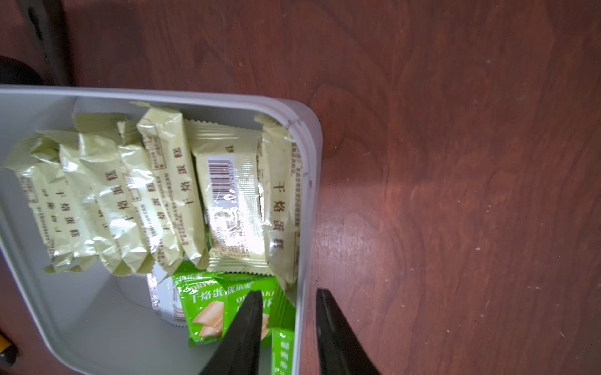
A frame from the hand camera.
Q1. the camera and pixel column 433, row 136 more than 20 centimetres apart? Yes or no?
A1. No

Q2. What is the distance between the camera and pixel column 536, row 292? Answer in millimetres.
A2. Approximately 128 millimetres

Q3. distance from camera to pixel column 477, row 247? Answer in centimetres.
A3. Approximately 12.7 centimetres

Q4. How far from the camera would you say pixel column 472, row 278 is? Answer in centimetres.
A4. Approximately 13.3 centimetres

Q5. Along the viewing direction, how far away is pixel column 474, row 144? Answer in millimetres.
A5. Approximately 111 millimetres

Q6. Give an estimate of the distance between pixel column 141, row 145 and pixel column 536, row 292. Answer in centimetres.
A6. Approximately 23.7 centimetres

